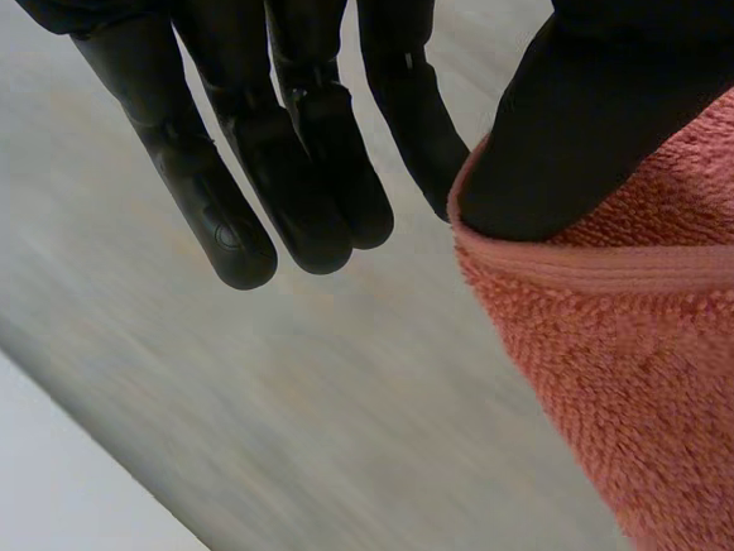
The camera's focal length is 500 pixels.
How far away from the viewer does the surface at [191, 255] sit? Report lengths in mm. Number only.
550
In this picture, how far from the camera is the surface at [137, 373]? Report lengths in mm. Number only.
542
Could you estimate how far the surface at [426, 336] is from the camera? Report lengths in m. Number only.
0.516
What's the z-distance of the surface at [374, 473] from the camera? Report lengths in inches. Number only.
20.0
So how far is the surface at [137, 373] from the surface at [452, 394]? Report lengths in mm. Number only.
341
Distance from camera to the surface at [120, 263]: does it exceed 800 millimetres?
no
